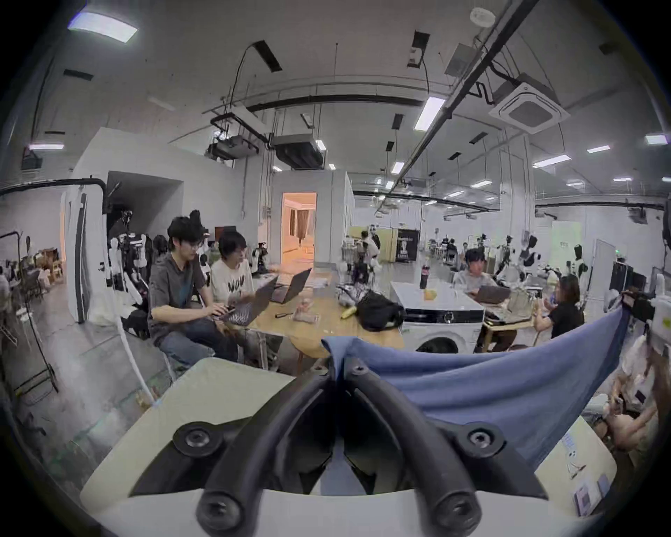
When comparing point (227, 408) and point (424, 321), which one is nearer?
point (227, 408)

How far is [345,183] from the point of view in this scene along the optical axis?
18.673 ft

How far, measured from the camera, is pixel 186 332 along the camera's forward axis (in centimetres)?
106.2

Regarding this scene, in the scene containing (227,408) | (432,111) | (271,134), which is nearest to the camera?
(227,408)

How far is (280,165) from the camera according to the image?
18.963 ft

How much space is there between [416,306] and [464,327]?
37.6cm

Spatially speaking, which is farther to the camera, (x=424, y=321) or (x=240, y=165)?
(x=240, y=165)

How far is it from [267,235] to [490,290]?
227.61 inches

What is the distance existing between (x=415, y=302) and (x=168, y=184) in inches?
203.32

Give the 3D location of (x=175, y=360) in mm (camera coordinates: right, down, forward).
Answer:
(-964, 550, 860)

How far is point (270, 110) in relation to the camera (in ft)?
14.024

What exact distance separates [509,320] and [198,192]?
5780 mm

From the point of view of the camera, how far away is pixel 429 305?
1.136 meters

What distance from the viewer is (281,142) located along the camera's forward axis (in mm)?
4142

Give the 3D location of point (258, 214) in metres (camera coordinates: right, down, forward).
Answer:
(-2.201, -1.556, 5.272)

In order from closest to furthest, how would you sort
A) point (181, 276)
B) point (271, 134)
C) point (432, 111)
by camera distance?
point (181, 276) < point (432, 111) < point (271, 134)

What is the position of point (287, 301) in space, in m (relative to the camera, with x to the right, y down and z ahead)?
(-0.319, 0.211, 1.283)

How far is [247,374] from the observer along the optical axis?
0.832 meters

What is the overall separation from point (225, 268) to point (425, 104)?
358.3 centimetres

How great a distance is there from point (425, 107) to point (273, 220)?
199.31 inches

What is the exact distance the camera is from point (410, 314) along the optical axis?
3.678 ft

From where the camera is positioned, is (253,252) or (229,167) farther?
(229,167)

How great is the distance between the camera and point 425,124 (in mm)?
2906
